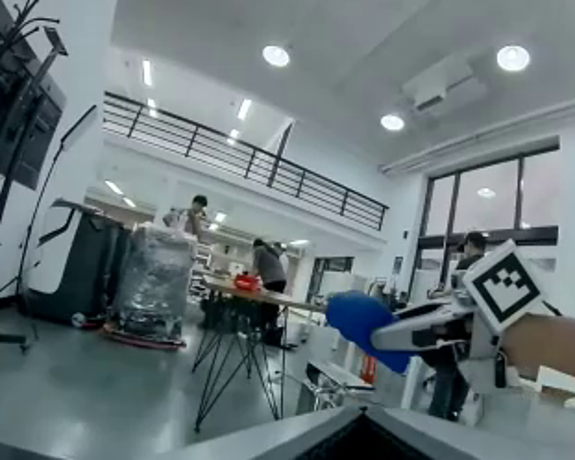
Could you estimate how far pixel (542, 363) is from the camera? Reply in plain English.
It's 0.17 m away.
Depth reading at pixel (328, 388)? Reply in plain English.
Somewhere near 0.27 m.
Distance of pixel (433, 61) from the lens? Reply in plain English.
It's about 4.71 m away.
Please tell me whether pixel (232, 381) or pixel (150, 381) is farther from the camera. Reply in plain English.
The farther one is pixel (232, 381).
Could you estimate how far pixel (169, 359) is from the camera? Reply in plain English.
That's 2.18 m.
